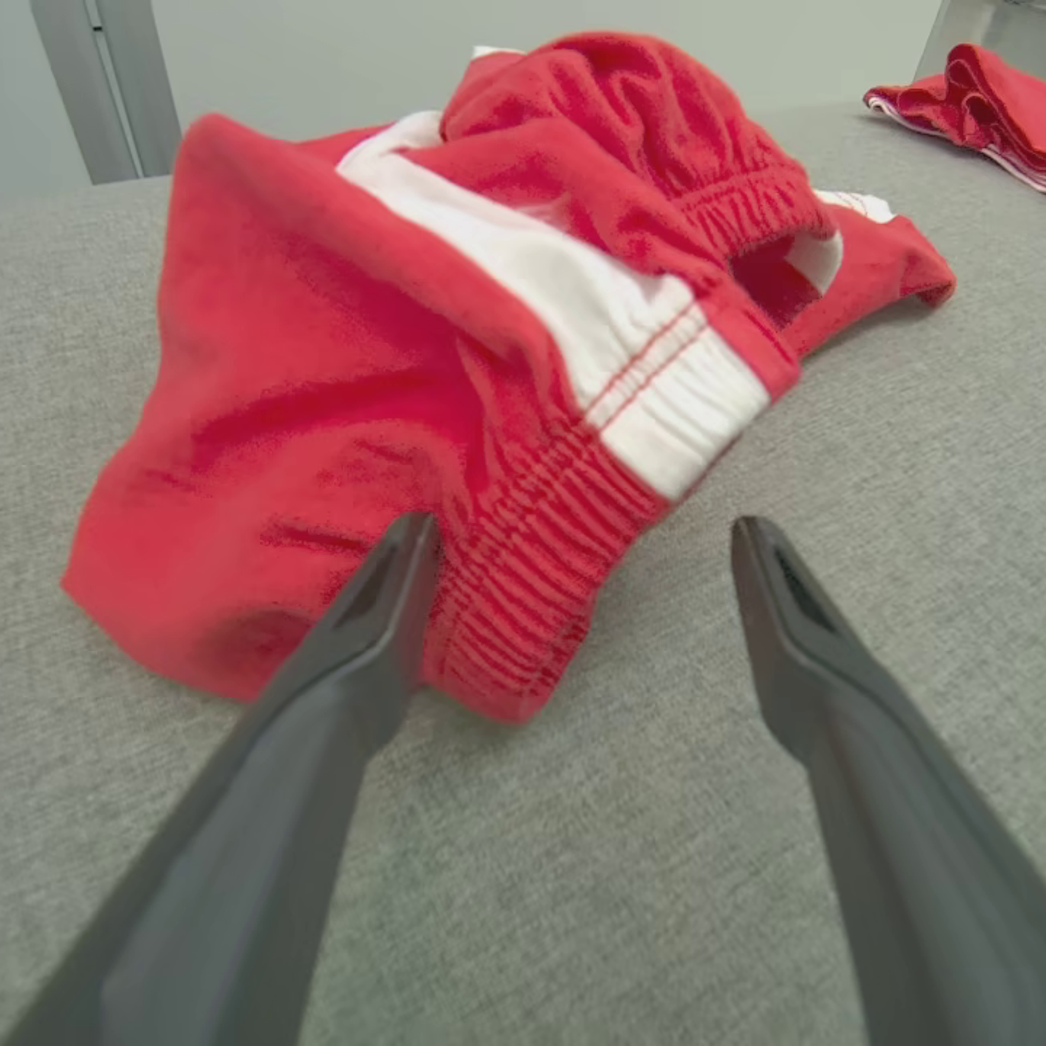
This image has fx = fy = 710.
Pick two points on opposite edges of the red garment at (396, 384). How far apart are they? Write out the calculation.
True span: about 15.6 cm
Endpoints: (131, 653), (707, 71)
Span in the image = sqrt((707 - 131)^2 + (653 - 71)^2) = 819 px
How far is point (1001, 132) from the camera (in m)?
0.374
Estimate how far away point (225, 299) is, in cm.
12.4
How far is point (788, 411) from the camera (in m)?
0.193
